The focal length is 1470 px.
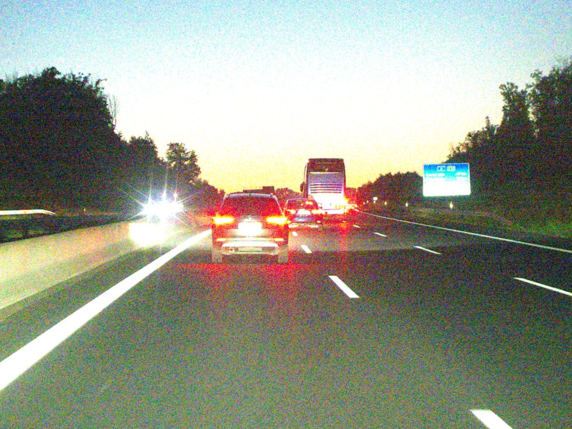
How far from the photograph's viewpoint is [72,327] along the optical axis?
17047mm

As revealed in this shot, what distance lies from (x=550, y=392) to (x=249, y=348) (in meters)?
3.95

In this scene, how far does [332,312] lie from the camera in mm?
19827

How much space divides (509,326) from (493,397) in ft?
21.4

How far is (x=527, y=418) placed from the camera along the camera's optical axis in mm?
10348

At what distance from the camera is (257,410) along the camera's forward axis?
34.9ft

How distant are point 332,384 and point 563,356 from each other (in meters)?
3.29

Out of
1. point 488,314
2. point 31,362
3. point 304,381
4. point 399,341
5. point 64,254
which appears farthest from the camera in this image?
point 64,254

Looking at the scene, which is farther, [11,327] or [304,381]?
[11,327]

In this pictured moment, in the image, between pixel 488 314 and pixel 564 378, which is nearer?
pixel 564 378

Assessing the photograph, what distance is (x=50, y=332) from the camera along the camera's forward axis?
651 inches

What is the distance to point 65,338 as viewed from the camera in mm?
15703

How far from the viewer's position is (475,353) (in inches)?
581

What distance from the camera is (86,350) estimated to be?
14.6m

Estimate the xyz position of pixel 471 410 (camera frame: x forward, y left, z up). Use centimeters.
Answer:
(1065, -134, -141)

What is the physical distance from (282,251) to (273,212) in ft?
2.85

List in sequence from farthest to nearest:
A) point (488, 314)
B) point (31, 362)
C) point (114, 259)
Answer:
point (114, 259) > point (488, 314) > point (31, 362)

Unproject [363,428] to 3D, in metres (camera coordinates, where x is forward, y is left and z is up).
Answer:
(9.91, -0.52, -1.43)

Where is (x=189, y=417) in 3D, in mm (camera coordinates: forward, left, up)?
(10237, 673, -1405)

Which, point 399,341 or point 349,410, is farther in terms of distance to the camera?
point 399,341

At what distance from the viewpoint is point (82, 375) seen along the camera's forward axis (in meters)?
12.6

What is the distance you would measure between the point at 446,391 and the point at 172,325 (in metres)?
6.11

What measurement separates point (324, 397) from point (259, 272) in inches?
709
